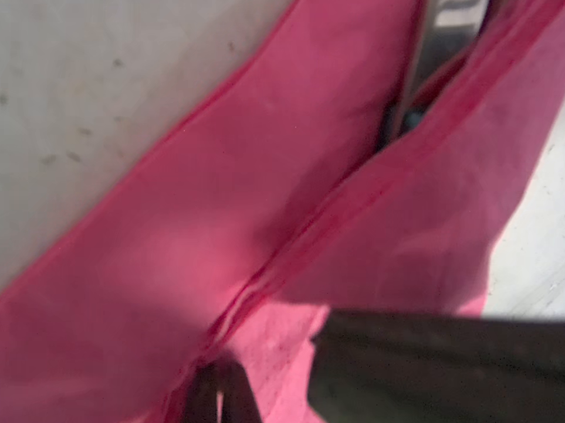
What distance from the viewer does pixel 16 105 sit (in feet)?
0.146

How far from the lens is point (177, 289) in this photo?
72mm

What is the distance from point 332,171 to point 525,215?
4.40 inches

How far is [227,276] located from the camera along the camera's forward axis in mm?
78

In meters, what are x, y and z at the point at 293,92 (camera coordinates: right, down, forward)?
(0.001, -0.018, 0.063)

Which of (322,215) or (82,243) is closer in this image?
(82,243)

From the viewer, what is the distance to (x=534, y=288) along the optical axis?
215 millimetres

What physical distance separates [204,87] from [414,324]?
50mm

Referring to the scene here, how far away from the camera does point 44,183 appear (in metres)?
0.052

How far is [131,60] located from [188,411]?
63 mm

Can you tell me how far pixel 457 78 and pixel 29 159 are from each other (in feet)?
0.236

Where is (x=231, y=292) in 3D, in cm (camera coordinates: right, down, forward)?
(-1.1, 1.5, 8.1)

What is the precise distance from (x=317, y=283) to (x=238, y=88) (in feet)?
0.145

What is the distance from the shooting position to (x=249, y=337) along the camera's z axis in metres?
0.089

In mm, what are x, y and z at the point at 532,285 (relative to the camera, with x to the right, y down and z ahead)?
(114, 30, 209)

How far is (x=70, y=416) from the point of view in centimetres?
7.5

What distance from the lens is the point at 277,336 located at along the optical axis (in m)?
0.091

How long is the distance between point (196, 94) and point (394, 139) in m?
0.040

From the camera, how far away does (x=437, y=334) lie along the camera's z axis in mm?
69

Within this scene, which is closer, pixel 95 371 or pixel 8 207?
pixel 8 207
